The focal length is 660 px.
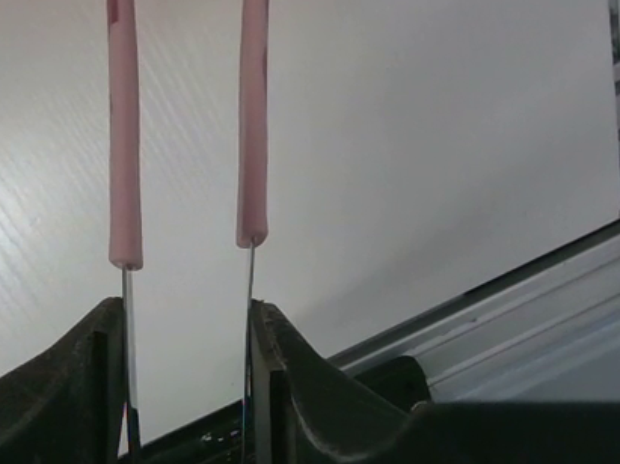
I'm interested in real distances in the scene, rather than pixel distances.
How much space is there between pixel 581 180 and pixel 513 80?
80mm

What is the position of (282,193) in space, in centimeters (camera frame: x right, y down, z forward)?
(-1.4, -1.8, 31.5)

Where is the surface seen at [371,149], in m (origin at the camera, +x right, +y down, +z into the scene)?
(0.028, -0.039, 0.320)

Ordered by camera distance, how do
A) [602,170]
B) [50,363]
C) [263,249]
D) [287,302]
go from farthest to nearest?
1. [602,170]
2. [287,302]
3. [263,249]
4. [50,363]

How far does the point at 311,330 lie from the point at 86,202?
0.475 feet

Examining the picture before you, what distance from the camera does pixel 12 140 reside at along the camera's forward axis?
257 mm

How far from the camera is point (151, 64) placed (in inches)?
10.35

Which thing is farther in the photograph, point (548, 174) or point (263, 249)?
point (548, 174)

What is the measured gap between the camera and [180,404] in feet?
1.173

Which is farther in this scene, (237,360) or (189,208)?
(237,360)

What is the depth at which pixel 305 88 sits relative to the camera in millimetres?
293

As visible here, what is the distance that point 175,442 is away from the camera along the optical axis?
37.1 centimetres

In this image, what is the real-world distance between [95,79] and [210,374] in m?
0.174

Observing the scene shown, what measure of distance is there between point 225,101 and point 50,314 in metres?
0.132

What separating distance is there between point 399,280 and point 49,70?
21.2 cm

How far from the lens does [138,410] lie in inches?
13.78

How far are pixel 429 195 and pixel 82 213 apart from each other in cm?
17.3

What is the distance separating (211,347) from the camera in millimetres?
346

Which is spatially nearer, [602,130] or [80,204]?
[80,204]

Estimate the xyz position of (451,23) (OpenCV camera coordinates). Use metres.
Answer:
(0.062, -0.093, 0.302)

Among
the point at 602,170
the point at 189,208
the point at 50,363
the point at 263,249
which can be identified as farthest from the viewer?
the point at 602,170

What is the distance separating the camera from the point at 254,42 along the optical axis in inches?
5.91

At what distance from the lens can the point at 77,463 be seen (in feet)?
0.290
